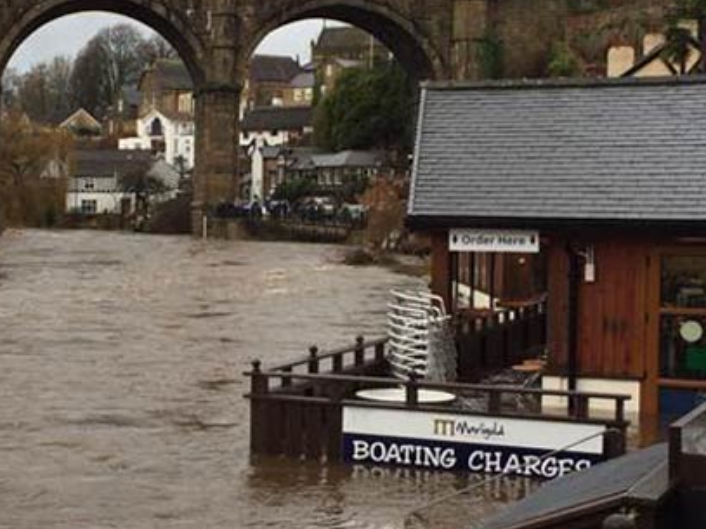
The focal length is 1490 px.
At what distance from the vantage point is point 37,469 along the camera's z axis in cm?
1662

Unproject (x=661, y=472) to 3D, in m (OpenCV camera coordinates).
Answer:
(1.24, 0.84, 6.10)

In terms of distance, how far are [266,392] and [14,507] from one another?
3.29m

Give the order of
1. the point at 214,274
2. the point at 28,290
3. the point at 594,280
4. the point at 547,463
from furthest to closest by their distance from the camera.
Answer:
the point at 214,274 > the point at 28,290 > the point at 594,280 > the point at 547,463

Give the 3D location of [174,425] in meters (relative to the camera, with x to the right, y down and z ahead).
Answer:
(-2.40, 2.17, 19.85)

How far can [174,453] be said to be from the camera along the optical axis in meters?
17.5

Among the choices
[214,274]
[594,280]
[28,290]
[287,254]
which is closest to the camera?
[594,280]

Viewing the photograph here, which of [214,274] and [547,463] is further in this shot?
[214,274]

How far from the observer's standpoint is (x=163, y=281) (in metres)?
50.9

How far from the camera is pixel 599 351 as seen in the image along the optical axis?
17.0 meters

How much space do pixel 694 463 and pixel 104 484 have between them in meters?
10.6

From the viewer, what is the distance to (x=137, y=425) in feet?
65.2

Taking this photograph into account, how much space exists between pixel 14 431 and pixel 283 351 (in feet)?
34.1

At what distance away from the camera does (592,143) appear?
18146 mm

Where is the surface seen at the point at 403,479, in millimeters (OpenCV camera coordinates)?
(497, 2157, 15003)

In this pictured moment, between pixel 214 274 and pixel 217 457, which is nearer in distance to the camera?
pixel 217 457

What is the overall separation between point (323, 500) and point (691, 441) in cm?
840

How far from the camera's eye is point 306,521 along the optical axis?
13382 mm

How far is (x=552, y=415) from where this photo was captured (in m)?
14.8

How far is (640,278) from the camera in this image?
55.4ft

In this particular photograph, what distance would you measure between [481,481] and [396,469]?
3.17ft

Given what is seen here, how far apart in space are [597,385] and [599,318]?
77 centimetres

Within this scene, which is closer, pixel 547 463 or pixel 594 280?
pixel 547 463
